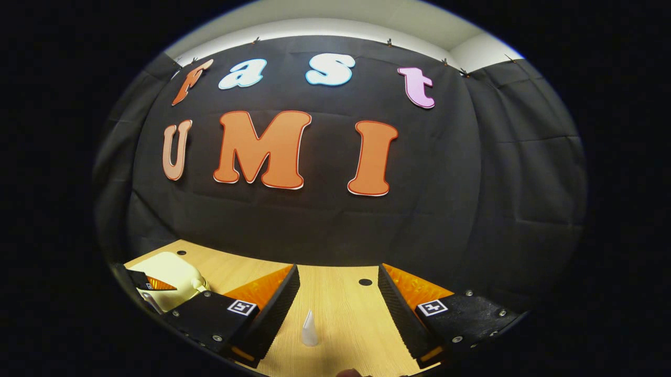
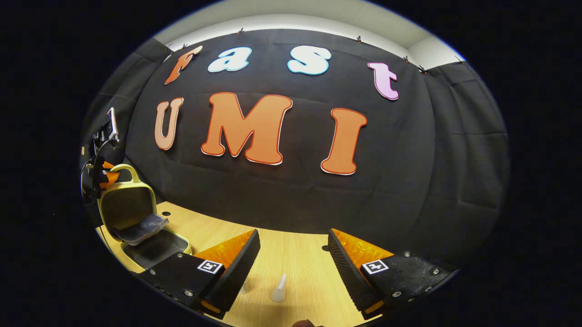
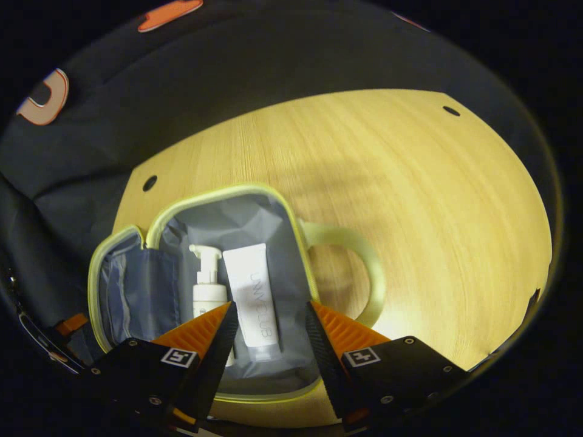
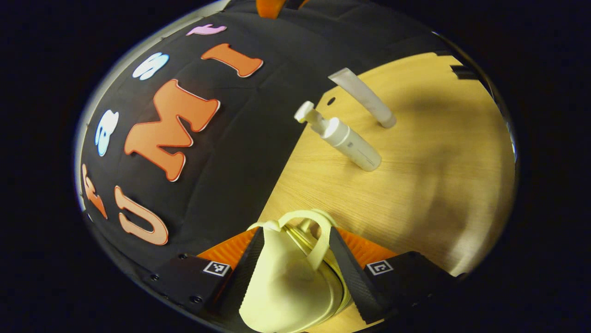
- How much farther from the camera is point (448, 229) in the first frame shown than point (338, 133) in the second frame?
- 0.105 m
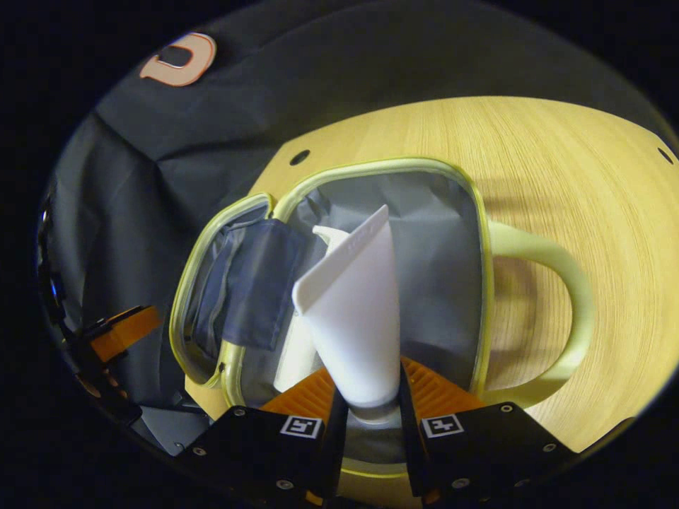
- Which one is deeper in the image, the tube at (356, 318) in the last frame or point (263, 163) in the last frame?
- point (263, 163) in the last frame
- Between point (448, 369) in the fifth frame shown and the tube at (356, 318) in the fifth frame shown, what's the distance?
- 0.132 m
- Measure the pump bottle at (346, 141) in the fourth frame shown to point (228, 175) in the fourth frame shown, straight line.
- 0.523 m
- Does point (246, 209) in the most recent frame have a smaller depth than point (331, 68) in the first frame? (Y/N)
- Y
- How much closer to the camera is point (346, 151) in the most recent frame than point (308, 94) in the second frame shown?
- 0.168 m
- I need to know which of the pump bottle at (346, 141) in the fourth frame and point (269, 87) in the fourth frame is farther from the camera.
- point (269, 87) in the fourth frame
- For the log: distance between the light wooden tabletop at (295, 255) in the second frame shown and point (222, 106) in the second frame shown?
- 0.728 m
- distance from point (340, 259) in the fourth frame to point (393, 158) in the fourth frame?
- 0.256 m
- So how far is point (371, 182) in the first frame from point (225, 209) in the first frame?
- 0.556 m
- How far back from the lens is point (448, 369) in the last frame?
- 0.144 m
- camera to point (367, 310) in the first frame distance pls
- 0.381 m
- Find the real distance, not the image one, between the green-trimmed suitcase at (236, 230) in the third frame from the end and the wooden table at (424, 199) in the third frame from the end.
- 0.270 m
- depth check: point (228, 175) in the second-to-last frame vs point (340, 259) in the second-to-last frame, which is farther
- point (228, 175) in the second-to-last frame
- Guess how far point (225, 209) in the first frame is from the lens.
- 0.532 m
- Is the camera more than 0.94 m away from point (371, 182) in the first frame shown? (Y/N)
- N
